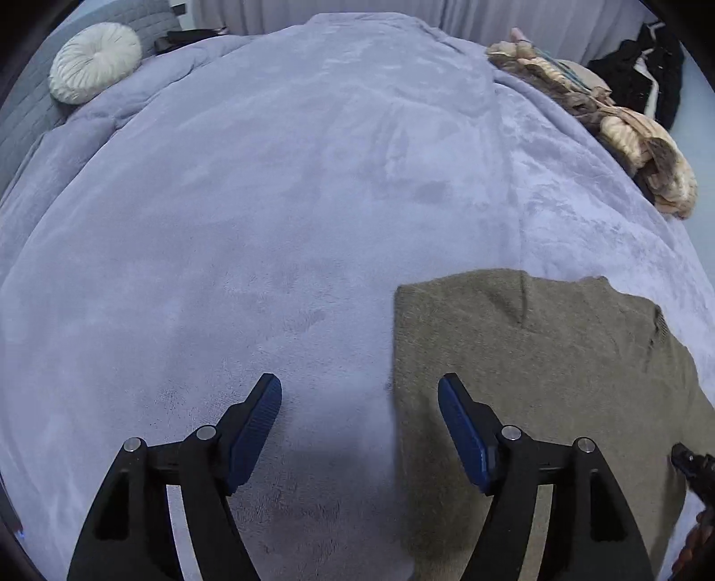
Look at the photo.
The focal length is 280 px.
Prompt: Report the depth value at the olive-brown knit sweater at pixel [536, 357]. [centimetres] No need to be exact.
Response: Around 16 cm.

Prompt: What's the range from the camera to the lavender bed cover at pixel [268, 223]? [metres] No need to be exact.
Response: Around 0.18 m.

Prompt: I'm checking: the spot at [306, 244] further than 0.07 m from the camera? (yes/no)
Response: Yes.

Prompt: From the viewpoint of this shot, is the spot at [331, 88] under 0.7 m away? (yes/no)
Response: Yes.

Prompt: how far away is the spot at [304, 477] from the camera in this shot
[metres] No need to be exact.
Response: Around 0.12 m.

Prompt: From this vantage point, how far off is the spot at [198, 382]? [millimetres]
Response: Around 131 mm.

